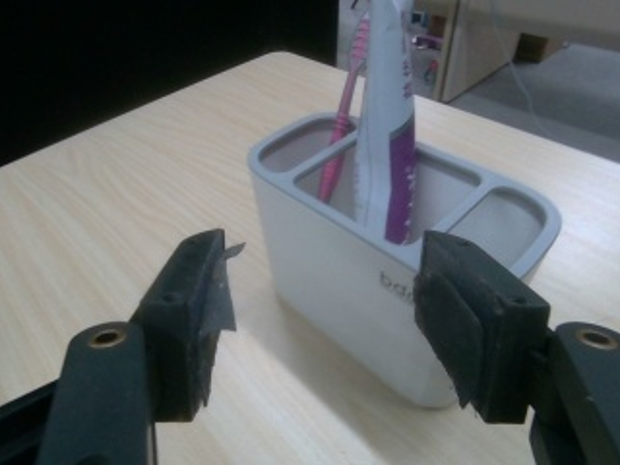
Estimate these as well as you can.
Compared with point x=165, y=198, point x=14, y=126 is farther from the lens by 10 in.
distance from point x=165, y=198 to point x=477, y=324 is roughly 14 in
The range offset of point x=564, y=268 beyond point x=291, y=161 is 2 in.
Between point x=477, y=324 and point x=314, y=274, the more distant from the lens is point x=314, y=274.
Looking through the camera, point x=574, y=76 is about 75 in away.
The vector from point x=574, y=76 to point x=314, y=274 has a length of 84 in.
